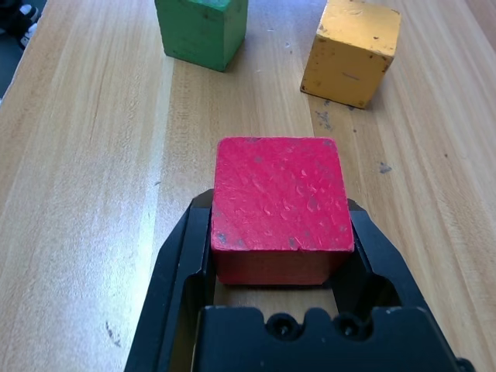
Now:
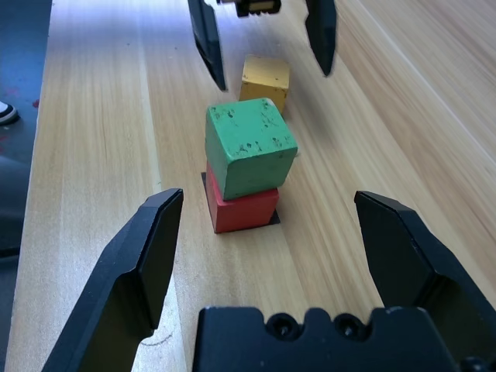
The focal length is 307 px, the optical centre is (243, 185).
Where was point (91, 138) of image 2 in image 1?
[80, 100]
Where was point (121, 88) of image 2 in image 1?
[140, 35]
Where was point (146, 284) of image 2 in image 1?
on the gripper
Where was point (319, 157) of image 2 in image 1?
[423, 179]
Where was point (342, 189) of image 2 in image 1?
[457, 243]
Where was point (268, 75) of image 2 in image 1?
[361, 31]
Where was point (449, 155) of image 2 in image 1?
out of view
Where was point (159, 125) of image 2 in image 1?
[179, 94]
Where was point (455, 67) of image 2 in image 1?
out of view
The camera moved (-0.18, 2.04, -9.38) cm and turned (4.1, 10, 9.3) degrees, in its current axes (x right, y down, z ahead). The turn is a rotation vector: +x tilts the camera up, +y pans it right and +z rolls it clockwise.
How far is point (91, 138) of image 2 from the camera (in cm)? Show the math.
Match in image 1: (80, 100)
Lens distortion: small
Without the rotation = (80, 100) rotated by (-4.1, -10, -9.3) degrees = (-5, 149)
Parallax in x = -5 - 91 = -96 px
Pixels from centre = -5 - 243 = -248 px
Depth = (focal length × move right - pixels from centre × move ahead) / parallax = (307 × (-0.18) - (-248) × (-9.38)) / (-96) = (-55.26 - 2326.24) / (-96) = -2381.5 / (-96) = 24.8 cm
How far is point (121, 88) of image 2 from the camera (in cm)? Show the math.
Match in image 1: (140, 35)
Lens distortion: small
Without the rotation = (140, 35) rotated by (-4.1, -10, -9.3) degrees = (57, 74)
Parallax in x = 57 - 121 = -64 px
Pixels from centre = 57 - 243 = -186 px
Depth = (focal length × move right - pixels from centre × move ahead) / parallax = (307 × (-0.18) - (-186) × (-9.38)) / (-64) = (-55.26 - 1744.68) / (-64) = -1799.94 / (-64) = 28.1 cm
